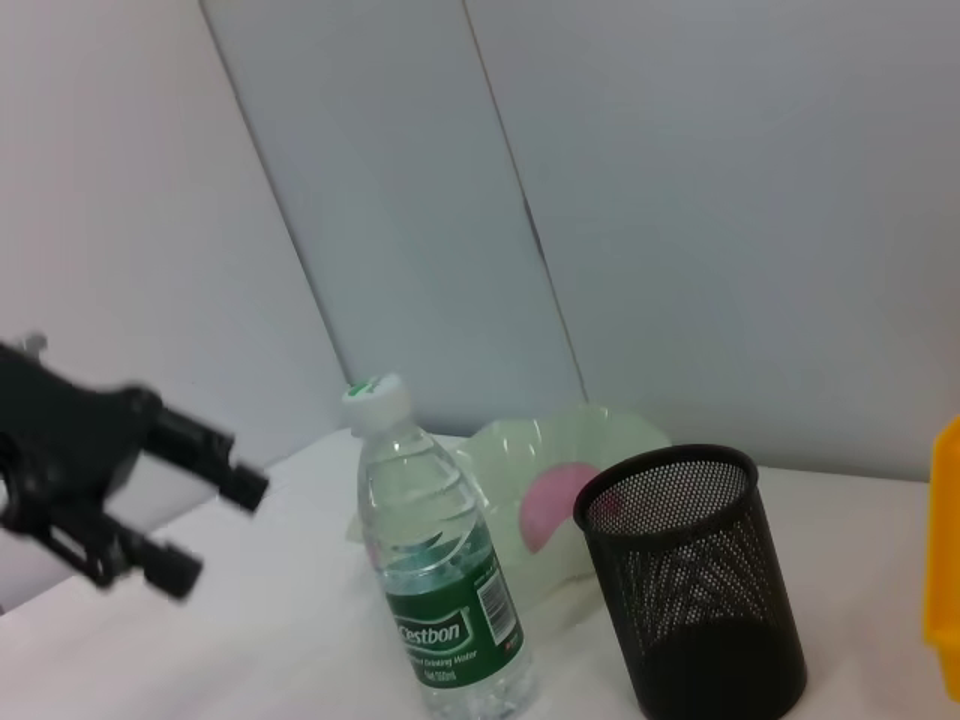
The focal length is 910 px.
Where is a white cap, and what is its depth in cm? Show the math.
Position in the image: (378, 404)
Edge pixels: (345, 416), (408, 392)
Span in the image = sqrt((408 - 345)^2 + (416 - 392)^2) = 67 px
Real span: about 3.1 cm
Depth = focal length * real span / span in the image = 910 * 3.1 / 67 = 42.1 cm
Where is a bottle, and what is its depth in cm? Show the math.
Position in the image: (431, 554)
Edge pixels: (375, 568), (488, 532)
Span in the image = sqrt((488 - 375)^2 + (568 - 532)^2) = 119 px
Real span: about 5.7 cm
Depth = focal length * real span / span in the image = 910 * 5.7 / 119 = 43.6 cm
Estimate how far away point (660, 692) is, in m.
0.401
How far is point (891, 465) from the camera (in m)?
0.555
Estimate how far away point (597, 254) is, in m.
0.658
